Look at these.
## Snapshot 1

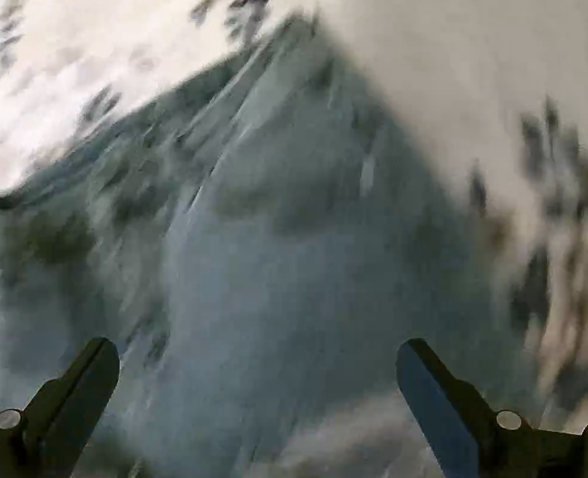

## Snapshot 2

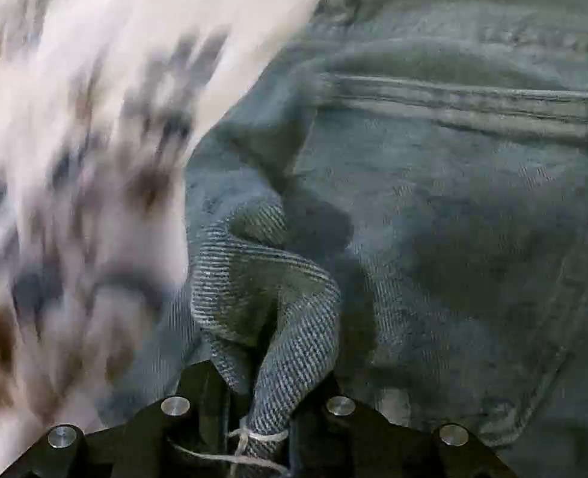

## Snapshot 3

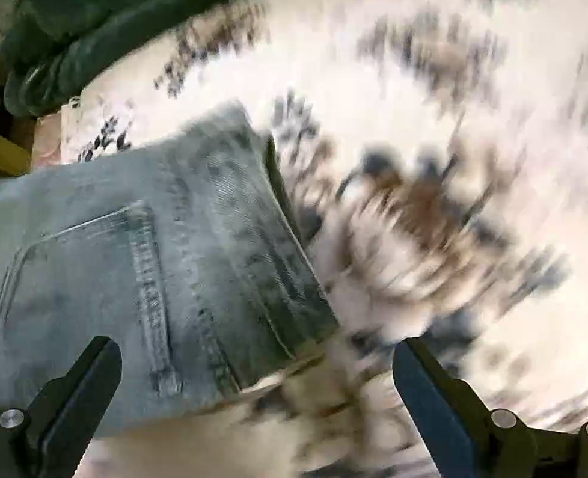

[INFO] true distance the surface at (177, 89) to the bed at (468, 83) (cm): 45.3
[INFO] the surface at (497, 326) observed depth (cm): 35.2
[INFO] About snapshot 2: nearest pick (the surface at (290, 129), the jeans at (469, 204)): jeans at (469, 204)
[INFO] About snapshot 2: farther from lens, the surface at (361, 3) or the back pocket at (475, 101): surface at (361, 3)
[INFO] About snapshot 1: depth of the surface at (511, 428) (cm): 6.5
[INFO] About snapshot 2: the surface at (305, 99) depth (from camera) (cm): 14.4
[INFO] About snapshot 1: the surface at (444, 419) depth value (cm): 7.7
